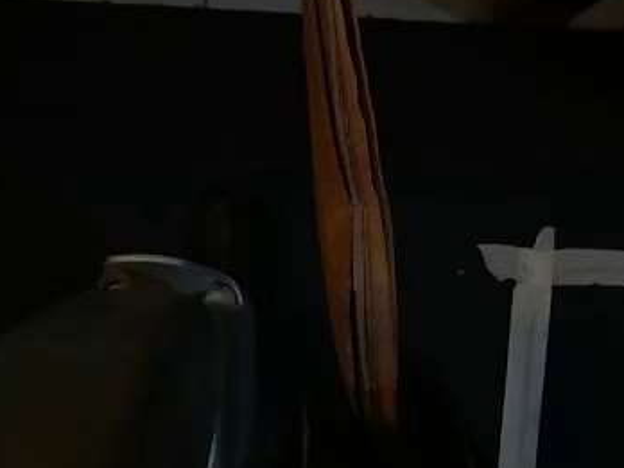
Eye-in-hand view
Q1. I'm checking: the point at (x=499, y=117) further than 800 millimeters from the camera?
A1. no

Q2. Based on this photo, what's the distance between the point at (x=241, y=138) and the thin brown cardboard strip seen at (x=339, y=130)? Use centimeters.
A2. 54.3

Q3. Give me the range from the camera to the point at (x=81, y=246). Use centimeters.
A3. 61.8

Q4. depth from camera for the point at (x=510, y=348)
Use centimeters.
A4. 63.3

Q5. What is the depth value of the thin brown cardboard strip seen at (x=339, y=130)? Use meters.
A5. 0.086

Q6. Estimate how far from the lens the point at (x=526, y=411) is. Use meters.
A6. 0.639

